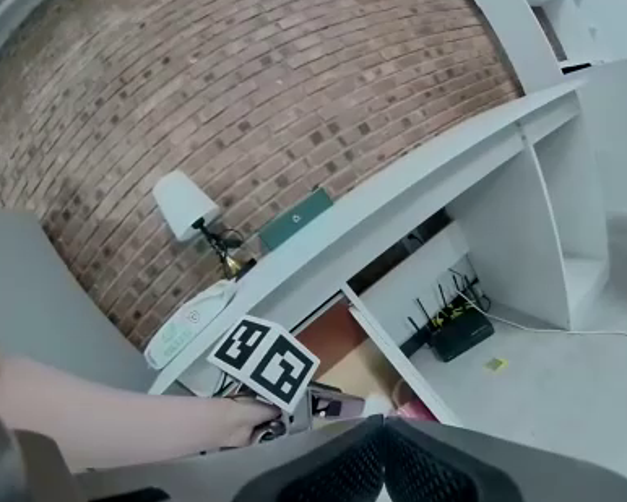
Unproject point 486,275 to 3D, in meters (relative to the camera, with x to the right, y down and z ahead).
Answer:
(0.775, 0.092, 0.926)

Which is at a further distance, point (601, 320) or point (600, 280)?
point (600, 280)

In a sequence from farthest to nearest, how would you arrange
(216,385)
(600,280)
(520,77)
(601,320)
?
(520,77) → (600,280) → (601,320) → (216,385)

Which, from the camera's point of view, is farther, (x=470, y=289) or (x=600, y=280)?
(x=470, y=289)

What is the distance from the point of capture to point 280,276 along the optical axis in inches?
14.20

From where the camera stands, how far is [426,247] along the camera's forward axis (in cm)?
93.5

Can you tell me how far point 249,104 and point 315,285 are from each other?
0.859m

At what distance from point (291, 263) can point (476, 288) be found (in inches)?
41.90

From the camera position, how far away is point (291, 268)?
1.172 feet

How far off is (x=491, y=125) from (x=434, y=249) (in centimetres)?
61.3

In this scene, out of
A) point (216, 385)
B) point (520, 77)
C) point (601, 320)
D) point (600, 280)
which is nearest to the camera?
point (216, 385)

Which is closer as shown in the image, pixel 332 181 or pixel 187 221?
pixel 187 221

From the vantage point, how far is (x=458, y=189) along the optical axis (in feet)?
1.408

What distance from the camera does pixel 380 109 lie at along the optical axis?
0.995 m

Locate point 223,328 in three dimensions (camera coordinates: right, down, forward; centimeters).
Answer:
(-13.8, 11.1, 35.9)

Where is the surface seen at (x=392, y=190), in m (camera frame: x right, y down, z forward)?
(0.121, -0.098, 0.376)

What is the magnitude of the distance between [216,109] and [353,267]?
88.3cm

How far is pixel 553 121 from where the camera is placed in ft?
1.384

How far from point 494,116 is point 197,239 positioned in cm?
108.4

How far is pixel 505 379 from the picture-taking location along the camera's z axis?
0.620 metres

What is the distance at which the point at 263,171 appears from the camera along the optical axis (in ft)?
3.171

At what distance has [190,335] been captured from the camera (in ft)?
1.398

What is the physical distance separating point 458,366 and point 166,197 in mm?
1254
